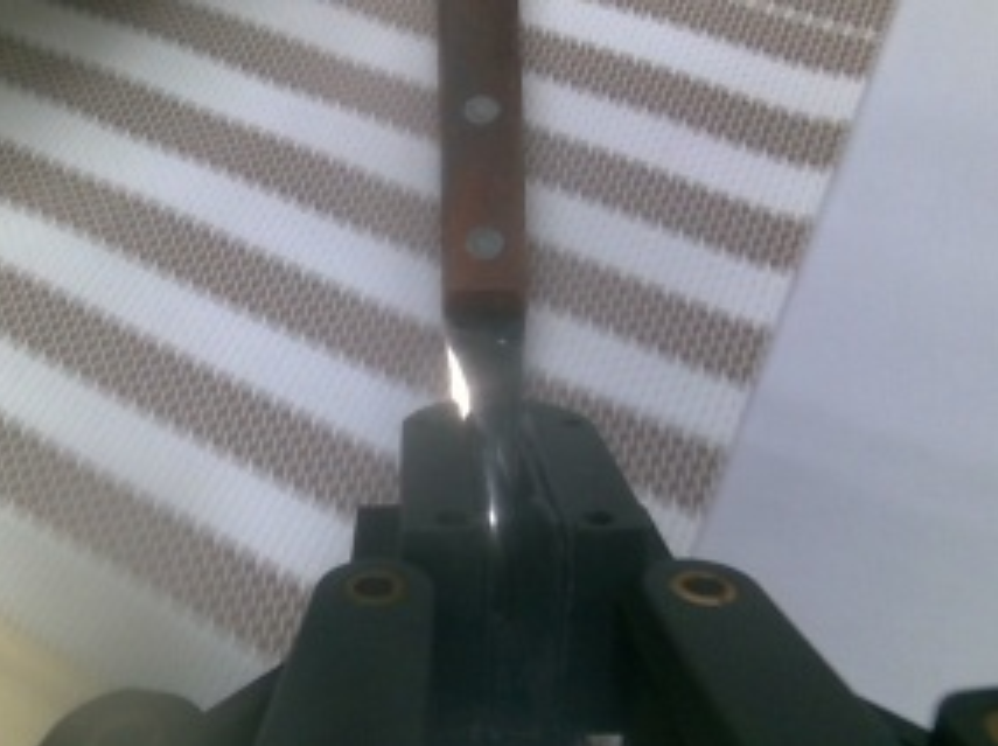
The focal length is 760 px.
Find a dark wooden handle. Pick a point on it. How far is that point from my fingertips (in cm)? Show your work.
Where the fingertips would meet: pixel (482, 478), depth ≈ 11.2 cm
Dark wooden handle: pixel (481, 218), depth ≈ 10.0 cm
Forward = object depth - fingertip depth = 10.0 - 11.2 = -1.2 cm
Right of the fingertips ≈ -0.1 cm
Down from the fingertips ≈ -3.5 cm
Distance = sqrt(forward^2 + right^2 + down^2) = sqrt((-1.2)^2 + (-0.1)^2 + (-3.5)^2) = 3.7 cm
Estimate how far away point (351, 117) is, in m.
0.137
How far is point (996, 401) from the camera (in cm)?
11.2
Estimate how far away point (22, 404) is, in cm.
12.0
